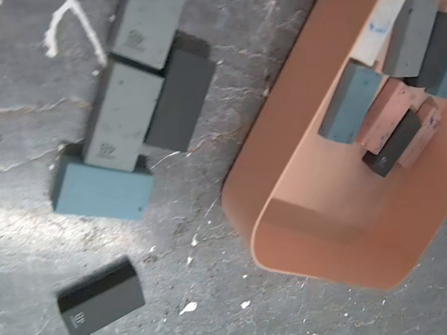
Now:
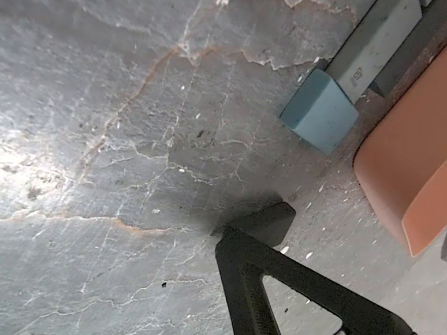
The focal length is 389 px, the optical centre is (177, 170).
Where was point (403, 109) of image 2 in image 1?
[247, 149]
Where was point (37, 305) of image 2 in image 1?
out of view
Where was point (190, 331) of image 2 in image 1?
out of view
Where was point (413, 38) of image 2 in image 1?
[175, 96]
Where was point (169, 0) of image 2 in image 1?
out of view
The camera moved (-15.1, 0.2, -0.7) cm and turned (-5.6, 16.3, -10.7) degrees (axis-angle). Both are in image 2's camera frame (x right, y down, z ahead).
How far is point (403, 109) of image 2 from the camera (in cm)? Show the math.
Same point in image 1: (247, 149)
Lens distortion: small
Corrected for the turn = (247, 149) rotated by (5.6, -16.3, 10.7) degrees = (142, 114)
Parallax in x = 142 − 403 = -261 px
Pixels from centre = 142 − 177 = -35 px
Depth = (focal length × move right − pixels from centre × move ahead) ÷ parallax = (389 × (-15.1) − (-35) × (-0.7)) ÷ (-261) = (-5873.9 − 24.5) ÷ (-261) = -5898.4 ÷ (-261) = 22.6 cm
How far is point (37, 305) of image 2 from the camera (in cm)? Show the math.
Same point in image 1: out of view, so can't triangulate
Depth ≈ 14.3 cm
